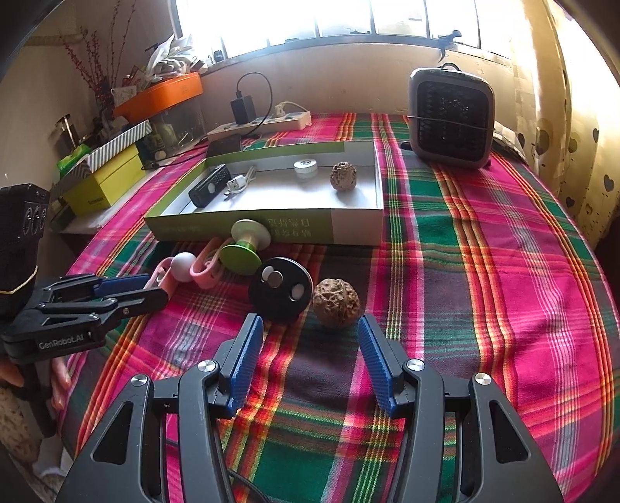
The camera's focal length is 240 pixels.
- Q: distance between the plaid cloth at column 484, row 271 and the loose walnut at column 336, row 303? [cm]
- I get 12.4 cm.
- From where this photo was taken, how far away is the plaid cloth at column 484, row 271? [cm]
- The camera is 14.8 cm from the plaid cloth at column 484, row 271.
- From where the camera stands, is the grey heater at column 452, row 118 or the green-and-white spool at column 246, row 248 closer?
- The green-and-white spool, it seems.
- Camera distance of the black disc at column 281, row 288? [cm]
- 14.7 cm or so.
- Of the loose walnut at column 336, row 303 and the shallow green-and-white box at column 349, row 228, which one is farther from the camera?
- The shallow green-and-white box, it's more distant.
